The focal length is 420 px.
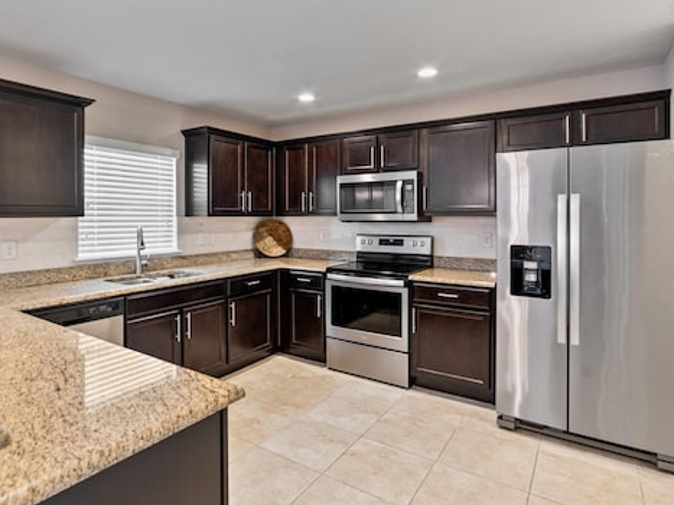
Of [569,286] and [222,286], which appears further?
[222,286]

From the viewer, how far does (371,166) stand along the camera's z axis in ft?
13.3

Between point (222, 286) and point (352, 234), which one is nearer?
point (222, 286)

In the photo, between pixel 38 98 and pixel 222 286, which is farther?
pixel 222 286

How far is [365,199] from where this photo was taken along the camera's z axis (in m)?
4.10

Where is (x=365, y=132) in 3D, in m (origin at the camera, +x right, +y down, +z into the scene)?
(0.27, -1.18, 4.06)

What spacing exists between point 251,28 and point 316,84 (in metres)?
1.10

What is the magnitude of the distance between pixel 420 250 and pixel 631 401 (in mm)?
1941

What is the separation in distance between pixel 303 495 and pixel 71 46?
2.95 m

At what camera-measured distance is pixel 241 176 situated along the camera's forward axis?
4228 mm

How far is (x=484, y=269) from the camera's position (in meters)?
3.88

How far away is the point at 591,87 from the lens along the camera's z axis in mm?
3356

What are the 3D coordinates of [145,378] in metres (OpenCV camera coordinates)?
(-0.57, 0.37, 1.25)

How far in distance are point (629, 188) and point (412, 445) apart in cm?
199

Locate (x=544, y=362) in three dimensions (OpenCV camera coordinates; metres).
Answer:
(1.31, 0.69, 2.85)

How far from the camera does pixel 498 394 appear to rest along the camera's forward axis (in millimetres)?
3025

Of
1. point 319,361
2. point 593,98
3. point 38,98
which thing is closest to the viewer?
point 38,98

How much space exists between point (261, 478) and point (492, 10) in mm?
2813

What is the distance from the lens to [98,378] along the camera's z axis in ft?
4.06

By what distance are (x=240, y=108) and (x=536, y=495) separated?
3.74m

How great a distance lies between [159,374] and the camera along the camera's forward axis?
129cm

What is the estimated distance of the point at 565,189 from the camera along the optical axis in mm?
2704

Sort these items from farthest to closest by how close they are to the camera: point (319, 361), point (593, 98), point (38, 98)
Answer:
point (319, 361) → point (593, 98) → point (38, 98)
